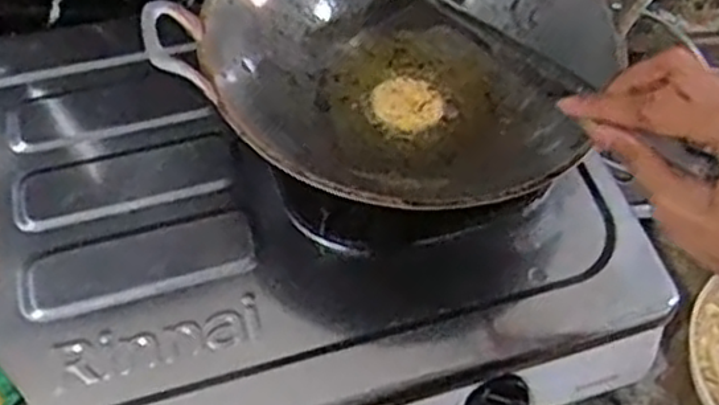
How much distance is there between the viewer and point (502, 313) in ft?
2.02

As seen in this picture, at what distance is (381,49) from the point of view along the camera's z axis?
677 millimetres

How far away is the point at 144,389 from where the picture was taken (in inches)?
22.08

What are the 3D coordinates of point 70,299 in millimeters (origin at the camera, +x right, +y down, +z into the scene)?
(-192, 63, 595)

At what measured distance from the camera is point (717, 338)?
671mm

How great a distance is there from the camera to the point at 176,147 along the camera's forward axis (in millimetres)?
652

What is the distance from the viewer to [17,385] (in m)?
0.56

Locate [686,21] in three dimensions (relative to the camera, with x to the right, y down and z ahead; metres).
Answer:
(0.344, -0.190, 0.889)

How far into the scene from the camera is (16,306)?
59.0cm

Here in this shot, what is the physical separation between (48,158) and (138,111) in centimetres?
7.3

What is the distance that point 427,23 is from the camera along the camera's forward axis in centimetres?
67.8

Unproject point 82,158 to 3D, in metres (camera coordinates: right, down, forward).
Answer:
(-0.205, -0.034, 0.649)

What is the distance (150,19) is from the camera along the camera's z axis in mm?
551
